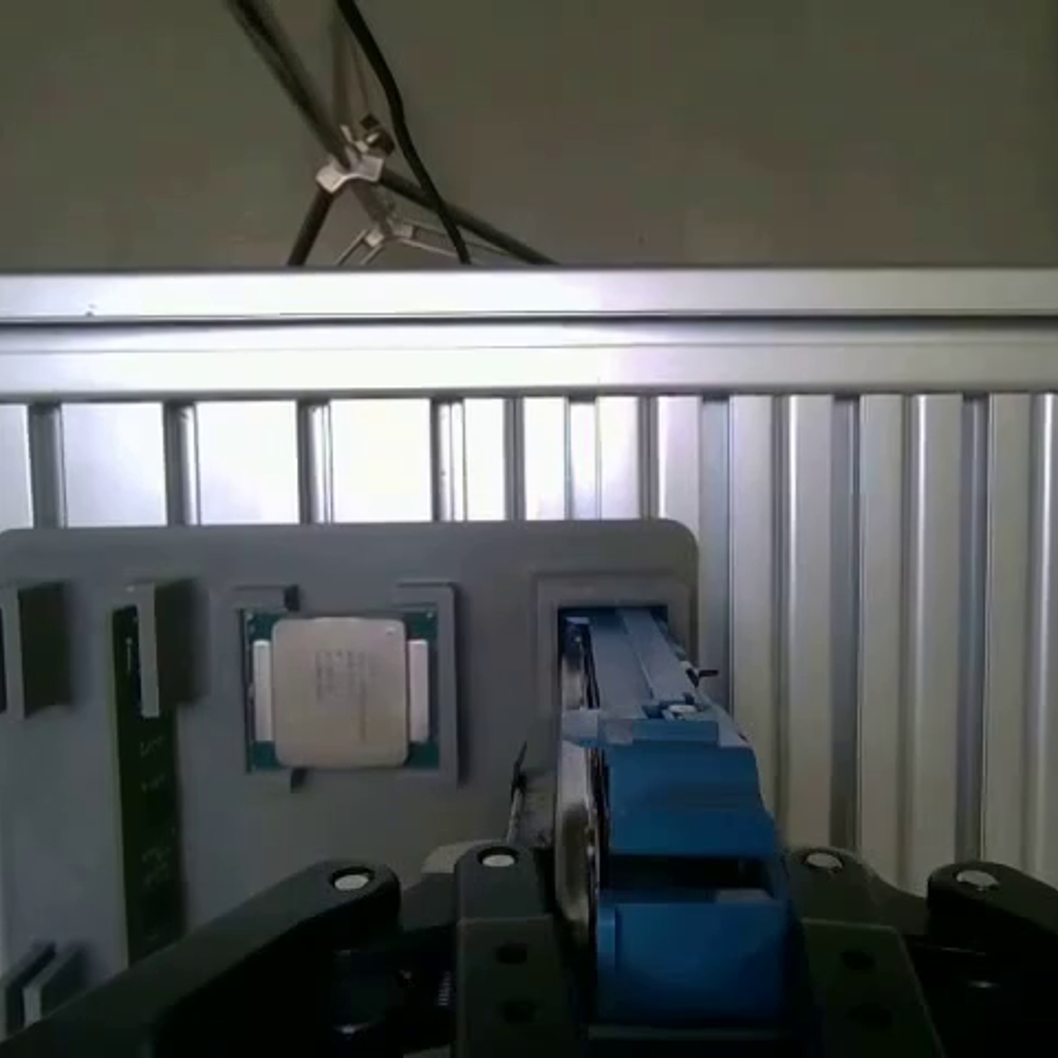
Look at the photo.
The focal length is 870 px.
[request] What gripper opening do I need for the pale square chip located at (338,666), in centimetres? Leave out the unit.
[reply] 3.8
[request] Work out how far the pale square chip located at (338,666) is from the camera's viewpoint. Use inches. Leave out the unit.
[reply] 9.4
